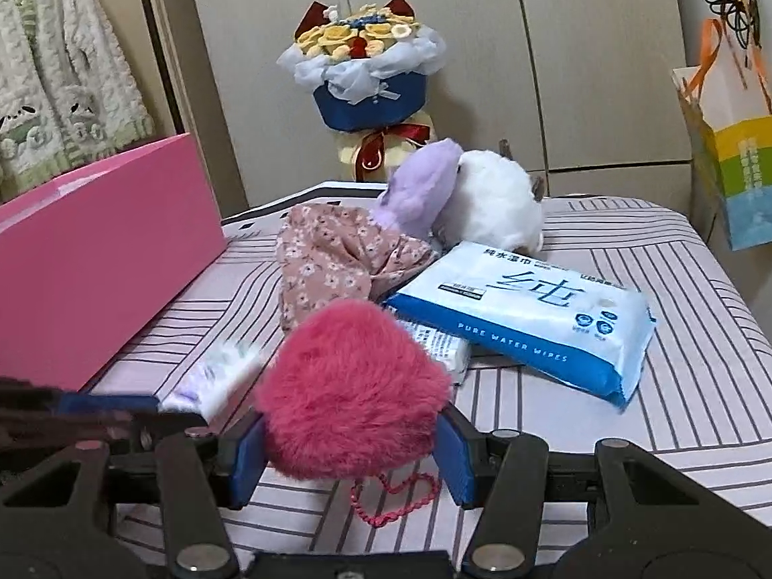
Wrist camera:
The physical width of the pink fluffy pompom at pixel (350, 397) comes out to 5.1 centimetres.
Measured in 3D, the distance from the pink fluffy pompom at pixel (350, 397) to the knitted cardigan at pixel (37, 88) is 118.8 centimetres.
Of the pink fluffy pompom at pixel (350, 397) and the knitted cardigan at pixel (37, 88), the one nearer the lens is the pink fluffy pompom.
